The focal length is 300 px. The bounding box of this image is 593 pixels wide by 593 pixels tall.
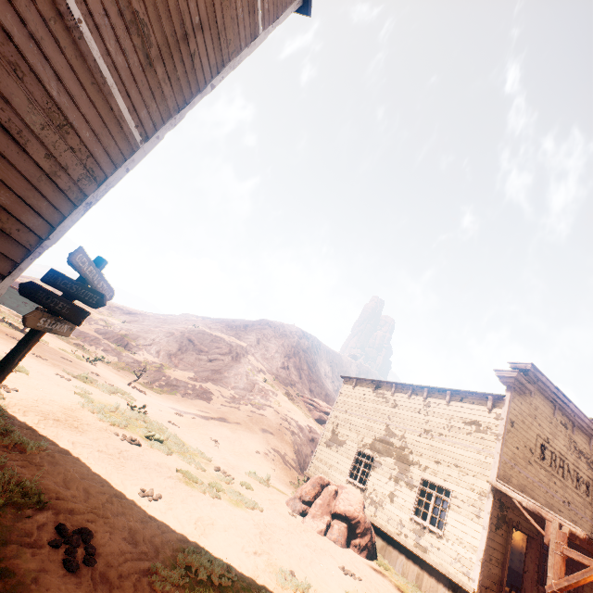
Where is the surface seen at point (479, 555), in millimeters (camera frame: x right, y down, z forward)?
(5723, 8100, 9273)

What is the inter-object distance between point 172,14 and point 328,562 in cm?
1227

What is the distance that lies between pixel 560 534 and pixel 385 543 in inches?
262

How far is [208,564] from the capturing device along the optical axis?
4.72m

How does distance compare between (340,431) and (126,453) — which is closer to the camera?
(126,453)

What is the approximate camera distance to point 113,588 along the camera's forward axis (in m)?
3.33

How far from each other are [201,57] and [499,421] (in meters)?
14.1

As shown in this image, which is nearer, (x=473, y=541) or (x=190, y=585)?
(x=190, y=585)

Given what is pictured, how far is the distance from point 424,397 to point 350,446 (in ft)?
16.4

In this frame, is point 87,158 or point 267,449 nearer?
point 87,158

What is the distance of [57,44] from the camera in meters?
3.32

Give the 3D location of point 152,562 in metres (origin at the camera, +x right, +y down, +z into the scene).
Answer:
(-2.01, 3.72, 4.14)

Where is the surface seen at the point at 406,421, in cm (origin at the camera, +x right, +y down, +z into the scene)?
(528, 599, 1425)

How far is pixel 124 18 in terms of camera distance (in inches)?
151

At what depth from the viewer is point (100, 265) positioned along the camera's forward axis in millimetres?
5160

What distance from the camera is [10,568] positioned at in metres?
2.87

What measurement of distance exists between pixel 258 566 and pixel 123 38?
897 cm

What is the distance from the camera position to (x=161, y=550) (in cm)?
456

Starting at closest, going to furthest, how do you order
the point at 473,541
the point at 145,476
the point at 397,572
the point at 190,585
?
the point at 190,585 < the point at 145,476 < the point at 473,541 < the point at 397,572

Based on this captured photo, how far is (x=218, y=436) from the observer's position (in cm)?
1933

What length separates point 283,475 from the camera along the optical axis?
19.6 metres

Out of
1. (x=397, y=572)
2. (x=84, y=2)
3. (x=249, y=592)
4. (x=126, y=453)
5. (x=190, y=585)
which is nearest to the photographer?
(x=84, y=2)

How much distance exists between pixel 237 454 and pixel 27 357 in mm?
11808
